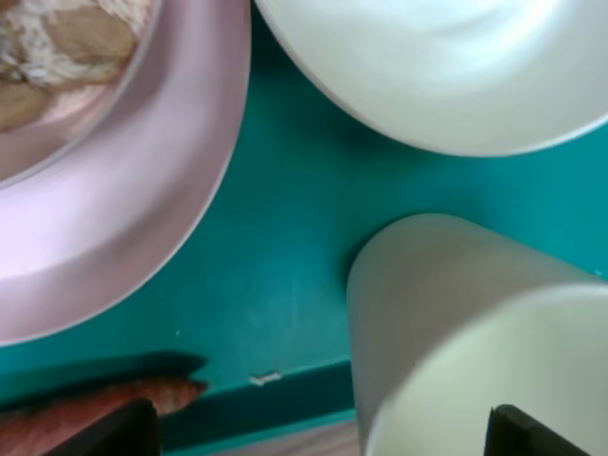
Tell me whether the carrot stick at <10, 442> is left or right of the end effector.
left
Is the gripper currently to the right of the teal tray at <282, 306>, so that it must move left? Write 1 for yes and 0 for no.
1
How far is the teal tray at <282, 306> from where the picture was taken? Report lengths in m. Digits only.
0.173
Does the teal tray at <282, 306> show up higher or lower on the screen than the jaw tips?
higher
